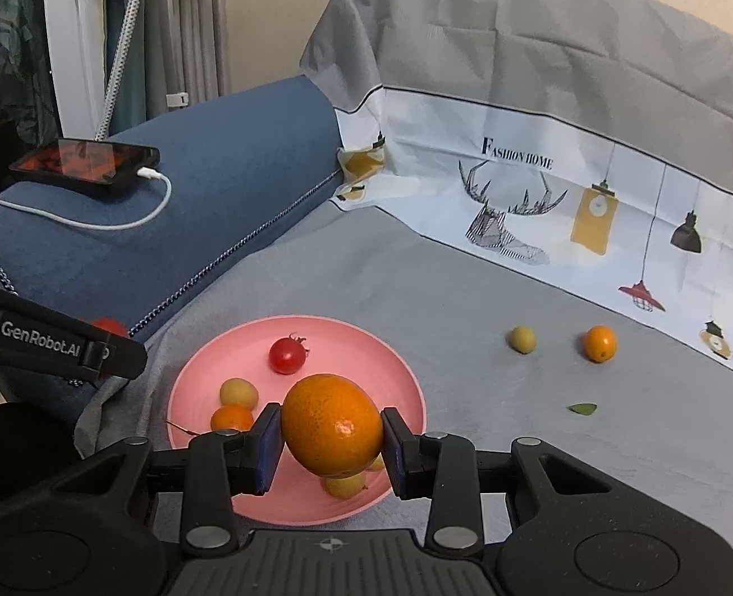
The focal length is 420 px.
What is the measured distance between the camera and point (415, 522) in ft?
0.87

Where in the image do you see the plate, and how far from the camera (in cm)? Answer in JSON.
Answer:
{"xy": [393, 373], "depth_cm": 35.0}

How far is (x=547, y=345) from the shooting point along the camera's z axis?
423 millimetres

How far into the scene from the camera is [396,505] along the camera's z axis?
274mm

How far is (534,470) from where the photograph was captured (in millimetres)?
78

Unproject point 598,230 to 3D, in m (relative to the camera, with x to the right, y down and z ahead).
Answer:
(0.363, -0.108, 0.579)

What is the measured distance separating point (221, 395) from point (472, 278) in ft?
1.07

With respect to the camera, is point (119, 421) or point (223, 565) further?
point (119, 421)

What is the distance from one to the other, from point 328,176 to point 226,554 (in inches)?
23.96

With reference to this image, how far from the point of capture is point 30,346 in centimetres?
8.2

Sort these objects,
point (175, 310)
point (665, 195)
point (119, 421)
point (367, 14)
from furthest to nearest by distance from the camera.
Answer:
point (367, 14) > point (665, 195) > point (175, 310) > point (119, 421)

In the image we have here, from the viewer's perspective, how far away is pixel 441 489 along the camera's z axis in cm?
7.4

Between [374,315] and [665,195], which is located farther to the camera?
[665,195]

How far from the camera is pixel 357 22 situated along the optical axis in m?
0.58

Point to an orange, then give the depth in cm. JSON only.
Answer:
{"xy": [333, 424], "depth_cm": 12.1}

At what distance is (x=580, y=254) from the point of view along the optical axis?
560 mm

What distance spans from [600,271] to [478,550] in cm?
58.3

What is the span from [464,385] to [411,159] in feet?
1.43

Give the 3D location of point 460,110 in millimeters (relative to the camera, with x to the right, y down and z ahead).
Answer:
(154, -299, 616)
